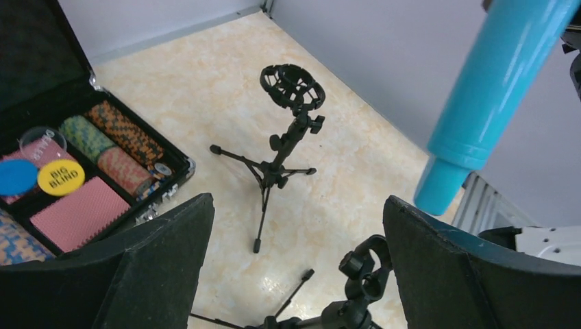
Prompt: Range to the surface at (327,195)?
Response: Close to 56.3 centimetres.

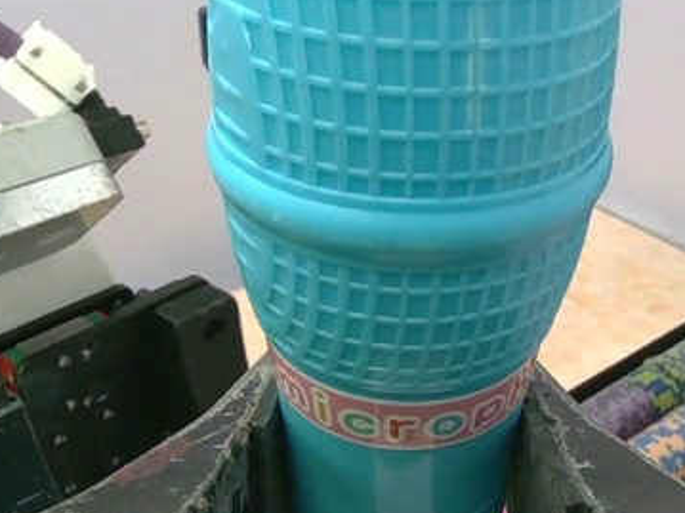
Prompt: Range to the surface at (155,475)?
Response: Close to 9.3 centimetres.

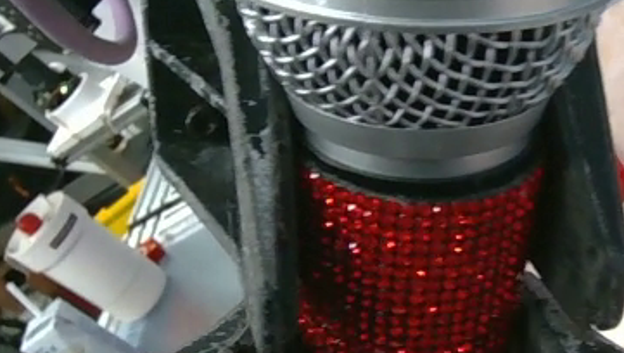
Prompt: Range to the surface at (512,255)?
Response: Close to 10.5 centimetres.

